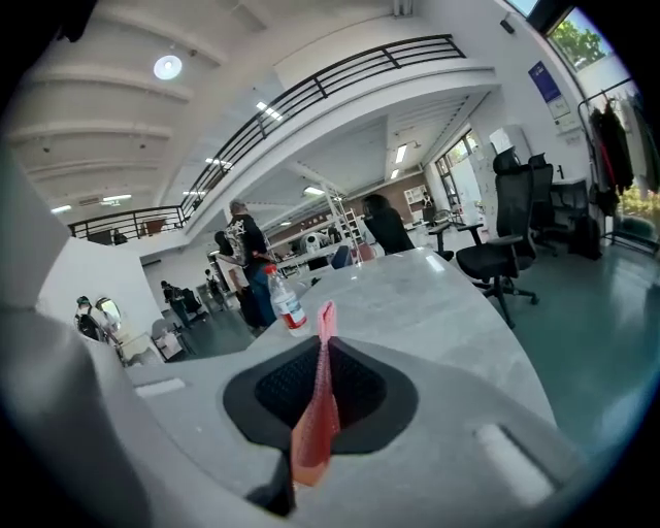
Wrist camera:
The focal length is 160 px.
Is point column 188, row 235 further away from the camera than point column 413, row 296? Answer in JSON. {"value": true}
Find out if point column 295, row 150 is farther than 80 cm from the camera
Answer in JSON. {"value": true}
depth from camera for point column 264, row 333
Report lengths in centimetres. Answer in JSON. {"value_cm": 52}
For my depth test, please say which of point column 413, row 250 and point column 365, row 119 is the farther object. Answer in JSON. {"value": "point column 365, row 119"}
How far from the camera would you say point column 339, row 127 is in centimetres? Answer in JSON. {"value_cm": 181}
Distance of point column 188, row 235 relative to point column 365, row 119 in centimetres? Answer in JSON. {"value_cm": 539}
